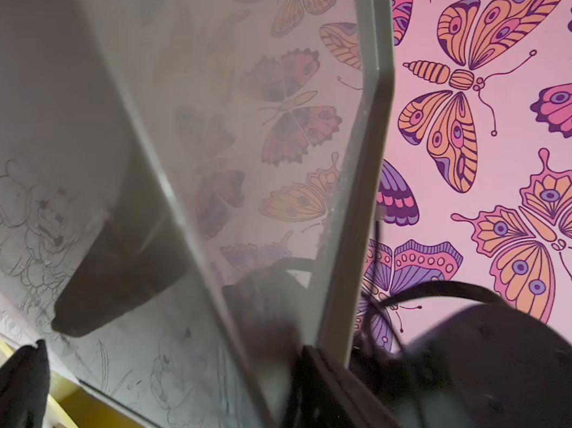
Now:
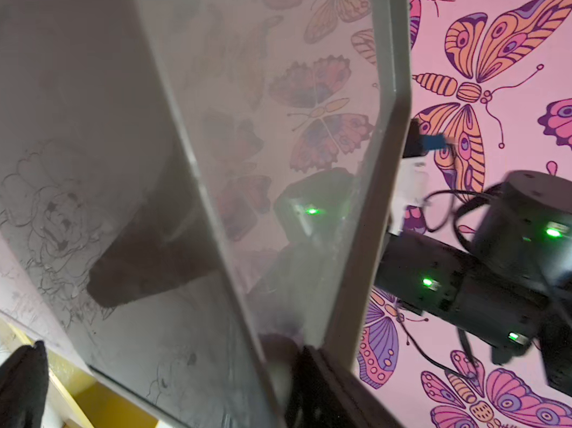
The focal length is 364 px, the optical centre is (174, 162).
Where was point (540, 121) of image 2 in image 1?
[532, 107]
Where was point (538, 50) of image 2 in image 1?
[532, 36]
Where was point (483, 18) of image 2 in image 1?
[476, 3]
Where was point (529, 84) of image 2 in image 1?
[522, 71]
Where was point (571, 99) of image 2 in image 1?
[563, 85]
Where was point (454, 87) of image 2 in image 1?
[447, 74]
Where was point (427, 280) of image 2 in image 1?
moved
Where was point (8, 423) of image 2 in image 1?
on the gripper
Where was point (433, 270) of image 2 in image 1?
moved
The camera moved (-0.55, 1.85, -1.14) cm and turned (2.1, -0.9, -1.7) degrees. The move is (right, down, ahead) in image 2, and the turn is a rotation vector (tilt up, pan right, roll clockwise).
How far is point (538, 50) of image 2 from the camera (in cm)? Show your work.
Same point in image 1: (532, 36)
Lens distortion: small, but non-square pixels can throw off triangulation
Depth by eye ≈ 56.4 cm
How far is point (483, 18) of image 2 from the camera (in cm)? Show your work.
Same point in image 1: (476, 3)
Lens distortion: small, but non-square pixels can throw off triangulation
Depth by eye ≈ 60.4 cm
